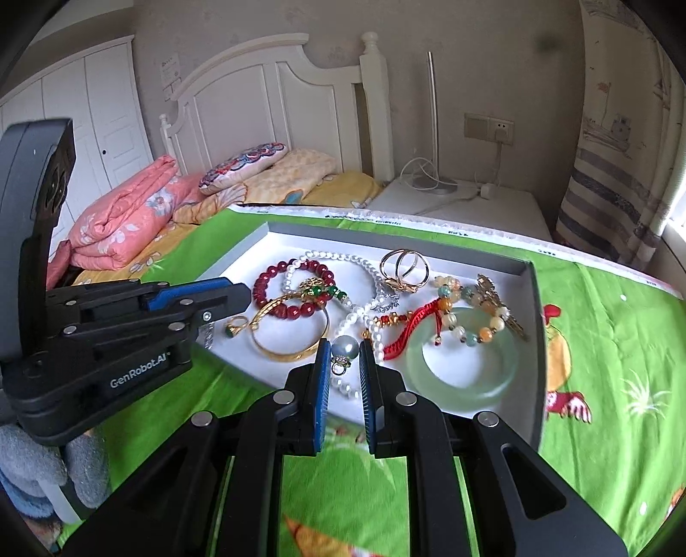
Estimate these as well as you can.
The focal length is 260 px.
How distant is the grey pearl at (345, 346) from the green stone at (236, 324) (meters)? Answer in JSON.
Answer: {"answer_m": 0.132}
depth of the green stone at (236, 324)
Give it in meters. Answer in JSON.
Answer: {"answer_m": 0.215}
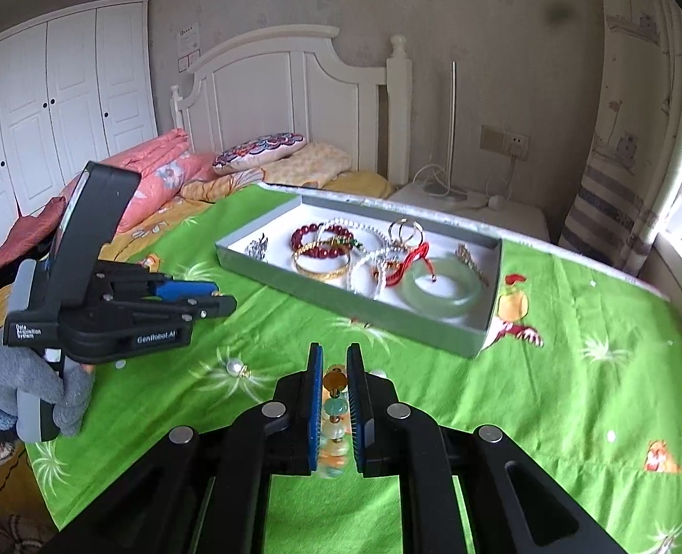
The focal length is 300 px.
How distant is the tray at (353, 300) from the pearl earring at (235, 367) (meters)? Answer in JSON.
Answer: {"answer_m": 0.109}
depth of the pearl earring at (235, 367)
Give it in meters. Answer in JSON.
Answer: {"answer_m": 0.206}
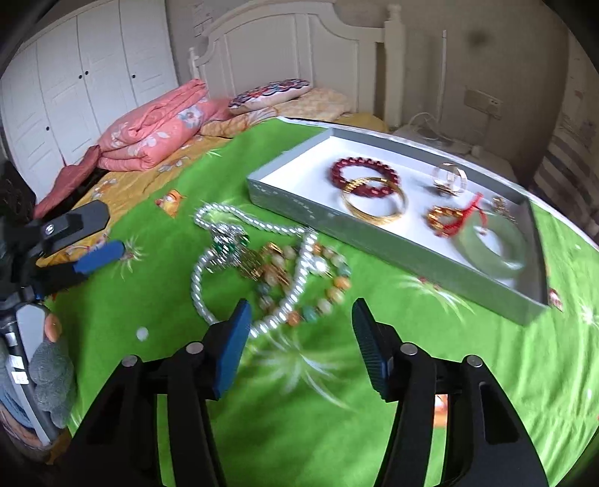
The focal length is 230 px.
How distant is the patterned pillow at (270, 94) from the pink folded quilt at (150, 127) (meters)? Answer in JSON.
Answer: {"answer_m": 0.523}
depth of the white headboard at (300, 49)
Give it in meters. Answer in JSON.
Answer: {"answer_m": 0.813}
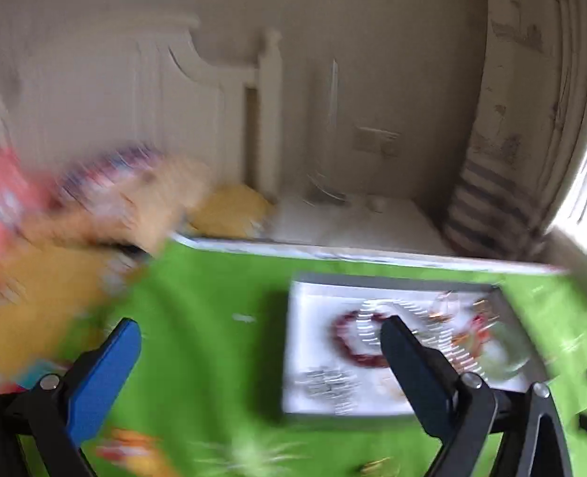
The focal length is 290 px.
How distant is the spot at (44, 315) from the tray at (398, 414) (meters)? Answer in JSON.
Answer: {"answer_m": 0.619}
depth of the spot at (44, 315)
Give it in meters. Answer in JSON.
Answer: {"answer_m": 0.407}
